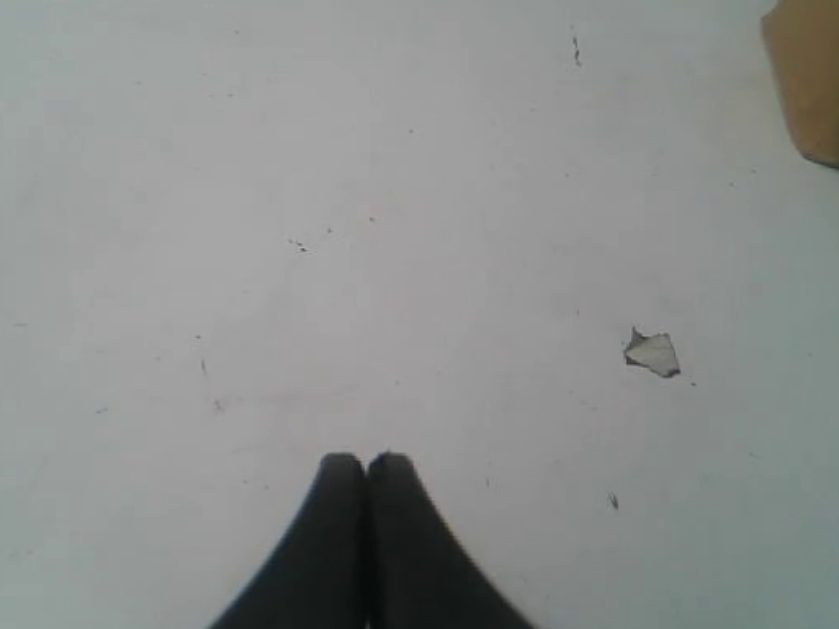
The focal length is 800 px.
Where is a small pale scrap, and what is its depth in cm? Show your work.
Location: (653, 352)
Endpoints: (630, 341), (678, 361)
Span in the image = √((678 - 630)² + (361 - 341)²) = 52 px
Physical span ≈ 1.8 cm
Depth = focal length × physical span / span in the image = 800 × 1.8 / 52 = 27.7 cm
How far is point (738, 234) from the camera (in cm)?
35.1
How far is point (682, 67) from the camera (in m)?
0.44
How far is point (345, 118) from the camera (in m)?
0.37
